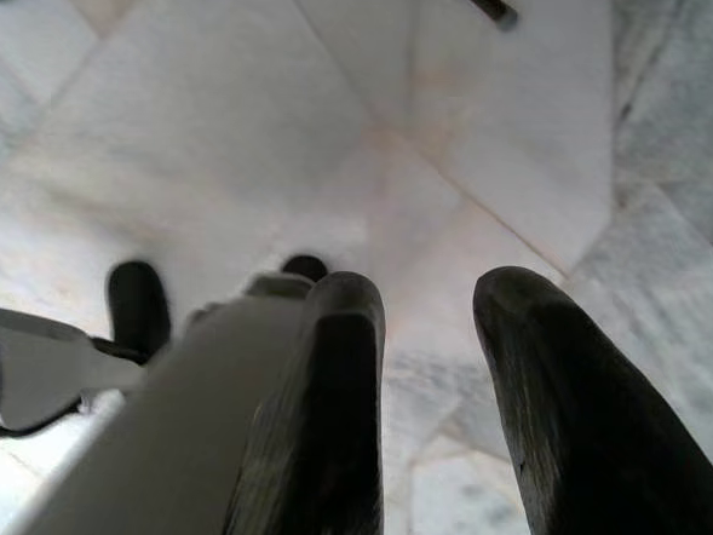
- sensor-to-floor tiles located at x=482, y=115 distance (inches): 24.0
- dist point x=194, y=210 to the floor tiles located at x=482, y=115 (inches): 14.9
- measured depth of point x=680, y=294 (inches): 24.9
